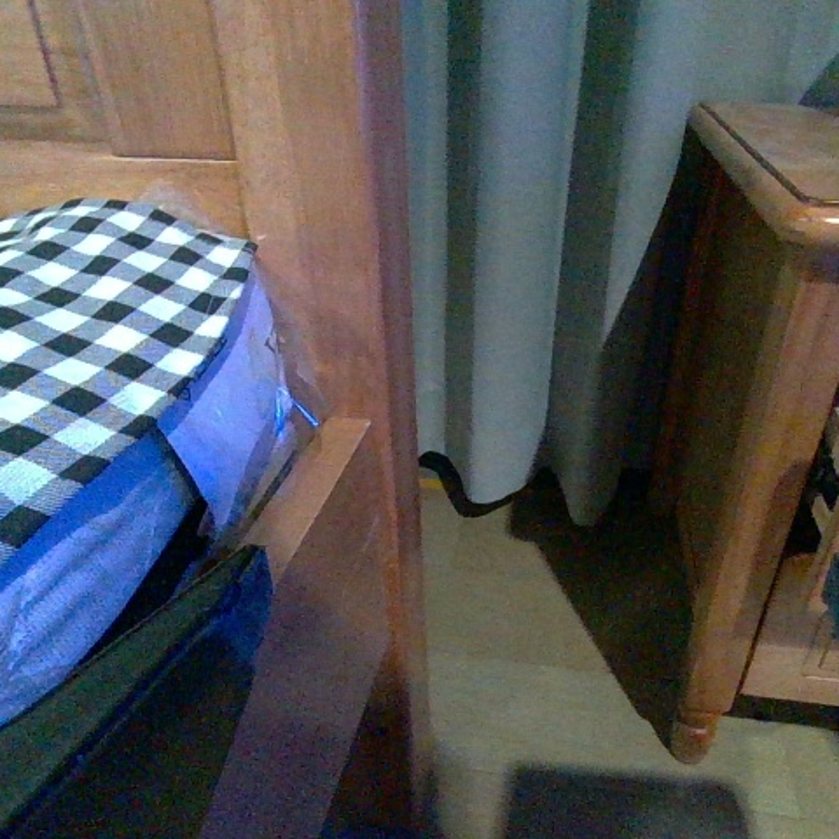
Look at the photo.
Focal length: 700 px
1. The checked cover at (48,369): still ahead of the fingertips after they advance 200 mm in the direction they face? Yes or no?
No
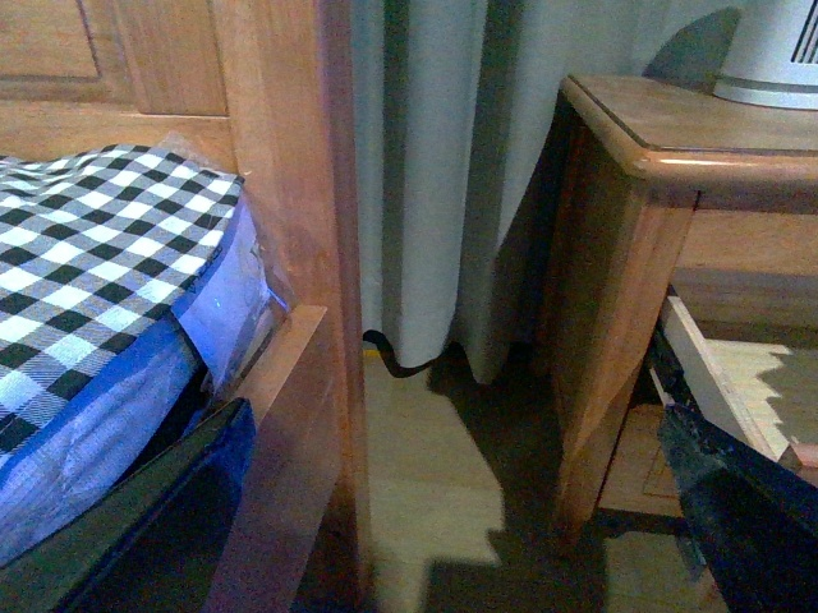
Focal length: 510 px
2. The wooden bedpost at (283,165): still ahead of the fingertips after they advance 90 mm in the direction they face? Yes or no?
Yes
